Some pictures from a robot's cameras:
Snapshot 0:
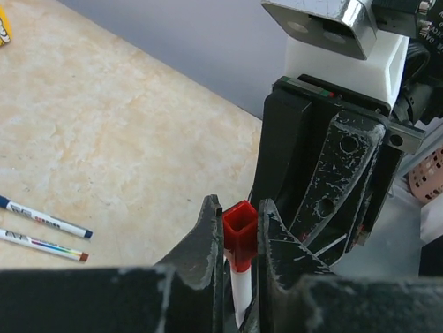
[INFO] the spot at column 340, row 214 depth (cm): 18
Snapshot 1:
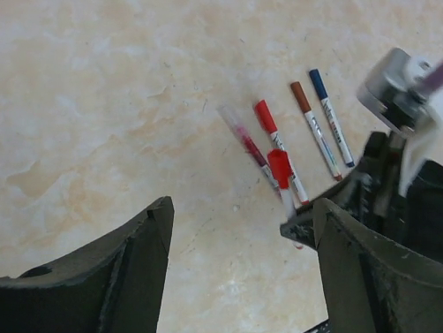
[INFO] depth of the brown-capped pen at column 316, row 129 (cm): 44
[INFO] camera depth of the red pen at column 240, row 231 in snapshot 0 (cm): 12
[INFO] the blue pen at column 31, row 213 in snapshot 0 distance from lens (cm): 42
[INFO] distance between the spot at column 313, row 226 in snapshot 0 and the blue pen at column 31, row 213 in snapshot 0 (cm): 37
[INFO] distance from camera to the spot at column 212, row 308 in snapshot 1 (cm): 36
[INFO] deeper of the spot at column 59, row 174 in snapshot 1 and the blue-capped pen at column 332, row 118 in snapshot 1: blue-capped pen at column 332, row 118 in snapshot 1
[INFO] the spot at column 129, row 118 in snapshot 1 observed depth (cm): 36
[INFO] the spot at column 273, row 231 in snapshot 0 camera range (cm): 10
